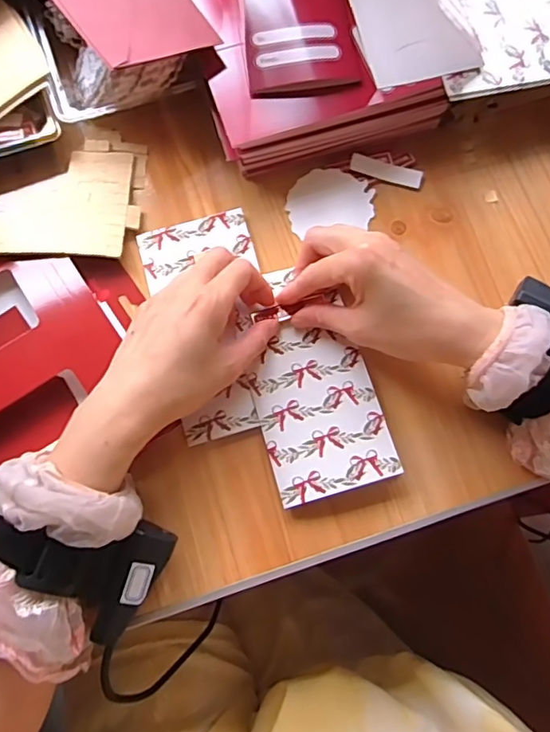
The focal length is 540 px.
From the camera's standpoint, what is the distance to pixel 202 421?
0.39m

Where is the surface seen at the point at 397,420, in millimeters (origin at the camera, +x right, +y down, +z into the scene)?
(90, 40, 393)

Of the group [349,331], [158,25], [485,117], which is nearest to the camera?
[349,331]

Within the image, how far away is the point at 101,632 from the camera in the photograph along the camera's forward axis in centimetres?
33.2

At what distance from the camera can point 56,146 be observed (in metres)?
0.45

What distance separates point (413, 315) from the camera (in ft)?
1.09

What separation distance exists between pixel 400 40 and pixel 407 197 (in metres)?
0.12

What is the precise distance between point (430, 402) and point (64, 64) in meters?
0.41

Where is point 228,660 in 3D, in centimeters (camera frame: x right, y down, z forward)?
(-4.1, 26.3, 48.8)

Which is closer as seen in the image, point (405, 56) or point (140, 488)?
point (140, 488)

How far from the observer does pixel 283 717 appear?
424 millimetres

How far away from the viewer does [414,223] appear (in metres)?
0.43

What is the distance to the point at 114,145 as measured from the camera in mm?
448

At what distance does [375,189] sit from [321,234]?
0.316 feet

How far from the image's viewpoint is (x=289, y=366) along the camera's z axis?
39.5cm

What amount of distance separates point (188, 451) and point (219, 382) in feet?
0.22

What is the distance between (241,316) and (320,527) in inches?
6.46

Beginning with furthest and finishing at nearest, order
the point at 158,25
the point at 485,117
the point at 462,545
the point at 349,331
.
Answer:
the point at 462,545 > the point at 485,117 > the point at 158,25 > the point at 349,331

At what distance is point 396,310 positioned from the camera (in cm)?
33.5

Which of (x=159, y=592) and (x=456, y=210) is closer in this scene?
(x=159, y=592)

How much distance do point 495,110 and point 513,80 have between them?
0.05 meters

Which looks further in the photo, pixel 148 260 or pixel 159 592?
pixel 148 260

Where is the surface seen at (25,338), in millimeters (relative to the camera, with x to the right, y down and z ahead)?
(-182, -21, 398)
